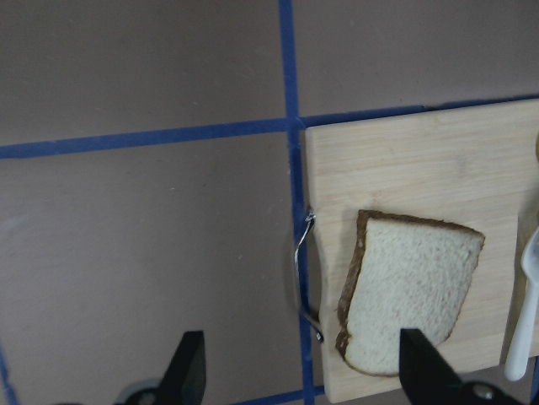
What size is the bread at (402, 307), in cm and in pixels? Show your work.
Physical span ≈ 13.4 cm
Opposite edges: (388, 374), (423, 219)
Apparent span = √((423 - 388)² + (374 - 219)²) = 159 px
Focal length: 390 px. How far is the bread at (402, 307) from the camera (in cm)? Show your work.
Distance from the camera = focal length · physical span / apparent span = 390 · 13.4 / 159 = 32.9 cm
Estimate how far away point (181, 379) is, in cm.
11.5
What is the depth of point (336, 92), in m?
0.291
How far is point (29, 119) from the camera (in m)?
0.261
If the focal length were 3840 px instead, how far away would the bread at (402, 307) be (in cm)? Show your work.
Distance from the camera = focal length · physical span / apparent span = 3840 · 13.4 / 159 = 323.6 cm
